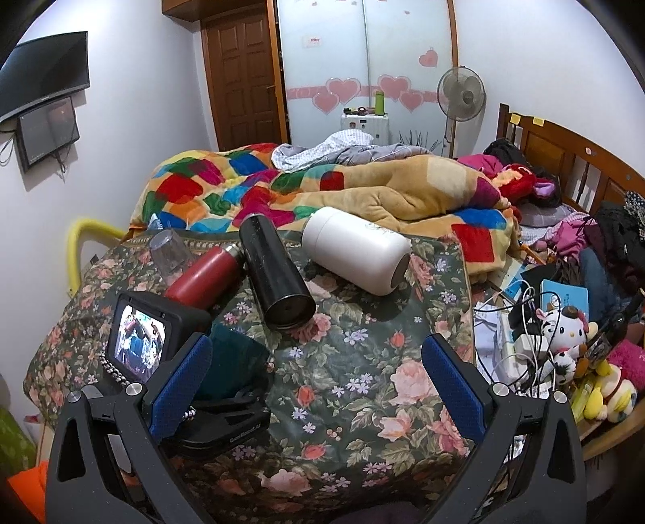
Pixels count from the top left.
**Between point (290,175) and point (338,348), what's the distance (millimetres)?**
720 mm

**Compute the depth of point (371,142) in camera coordinates. (Unit: millimetres)**
1013 mm

**What's the camera depth reading for point (316,373) (millimetres)?**
252 mm

**Distance of point (253,129) from the lens (millimetres)?**
2406 mm

